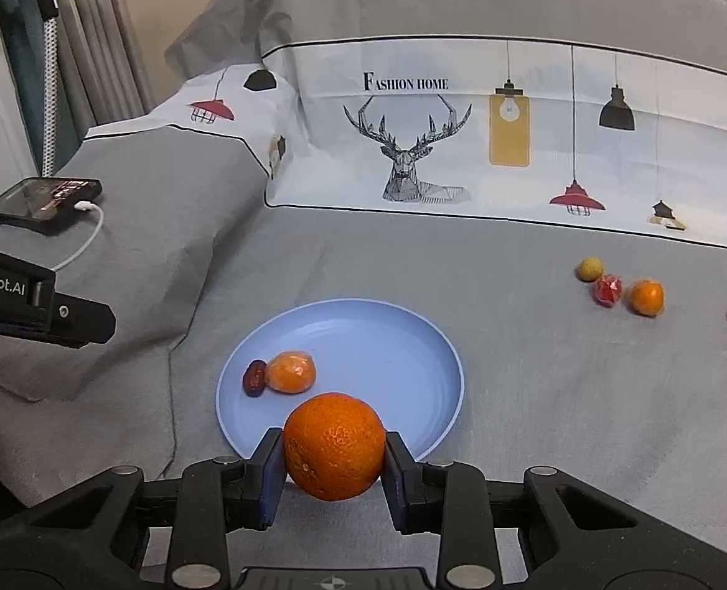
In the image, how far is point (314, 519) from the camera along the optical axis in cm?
29.3

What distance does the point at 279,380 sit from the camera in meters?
0.367

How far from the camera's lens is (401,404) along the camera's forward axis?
360 mm

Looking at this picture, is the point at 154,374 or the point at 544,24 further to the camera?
the point at 544,24

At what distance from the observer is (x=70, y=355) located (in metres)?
0.309

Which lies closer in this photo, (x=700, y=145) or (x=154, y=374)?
(x=154, y=374)

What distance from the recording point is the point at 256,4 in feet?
2.221

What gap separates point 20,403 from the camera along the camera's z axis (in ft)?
0.877

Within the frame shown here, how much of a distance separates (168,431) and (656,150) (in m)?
0.715

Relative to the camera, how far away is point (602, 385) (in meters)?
0.358

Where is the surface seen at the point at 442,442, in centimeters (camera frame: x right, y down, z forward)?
(6.0, 11.0, 33.5)

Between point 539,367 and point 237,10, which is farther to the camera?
point 237,10

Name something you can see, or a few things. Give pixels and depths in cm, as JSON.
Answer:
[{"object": "mandarin", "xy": [333, 444], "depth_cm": 12.1}]

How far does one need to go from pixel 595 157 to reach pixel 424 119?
26.1cm

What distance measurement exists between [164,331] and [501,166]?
501 mm

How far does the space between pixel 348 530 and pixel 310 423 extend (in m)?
0.201

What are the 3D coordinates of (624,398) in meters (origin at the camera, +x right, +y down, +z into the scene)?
(0.222, 0.082, 0.343)

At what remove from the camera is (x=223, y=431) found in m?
0.327
